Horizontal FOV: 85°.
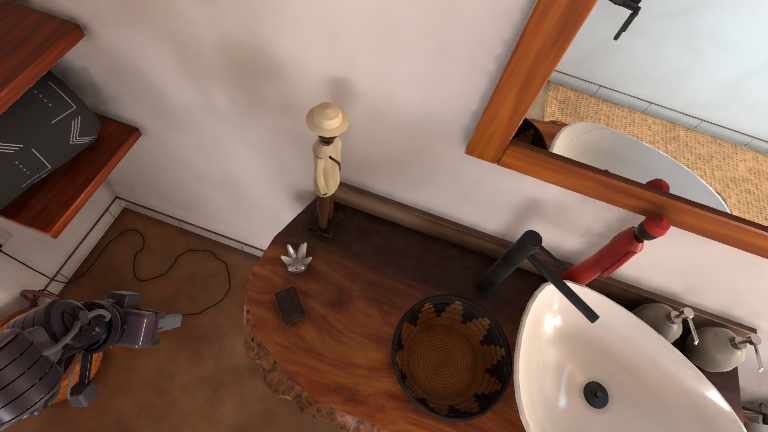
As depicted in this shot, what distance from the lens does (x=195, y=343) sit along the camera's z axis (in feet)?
5.948

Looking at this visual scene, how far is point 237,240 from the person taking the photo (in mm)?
1964

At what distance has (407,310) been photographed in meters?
1.069

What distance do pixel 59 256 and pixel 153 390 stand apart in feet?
2.279

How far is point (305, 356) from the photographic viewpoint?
1.087 metres

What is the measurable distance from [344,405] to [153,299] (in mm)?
1250

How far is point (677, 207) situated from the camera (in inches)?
33.83

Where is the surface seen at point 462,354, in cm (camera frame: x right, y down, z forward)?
(21.1, 37.3, 113.4)

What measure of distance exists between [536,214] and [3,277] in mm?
1865

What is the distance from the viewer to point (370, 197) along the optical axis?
1.229 m

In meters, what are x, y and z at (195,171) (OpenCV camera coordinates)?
(-0.672, -0.159, 1.504)

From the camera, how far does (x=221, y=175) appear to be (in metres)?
1.464

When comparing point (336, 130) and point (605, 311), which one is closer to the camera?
point (336, 130)

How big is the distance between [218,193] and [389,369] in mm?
947

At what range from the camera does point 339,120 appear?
85.1 cm

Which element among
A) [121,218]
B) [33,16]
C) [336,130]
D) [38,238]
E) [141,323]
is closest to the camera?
[141,323]

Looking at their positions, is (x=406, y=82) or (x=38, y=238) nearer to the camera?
(x=406, y=82)

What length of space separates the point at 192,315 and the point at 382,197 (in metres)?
1.165

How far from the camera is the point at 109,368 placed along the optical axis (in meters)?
1.726

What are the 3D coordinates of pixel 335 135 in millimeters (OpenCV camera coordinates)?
(-98, -163, 851)

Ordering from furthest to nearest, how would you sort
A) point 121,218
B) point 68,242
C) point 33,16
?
point 121,218, point 68,242, point 33,16

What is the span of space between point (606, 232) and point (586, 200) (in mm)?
137
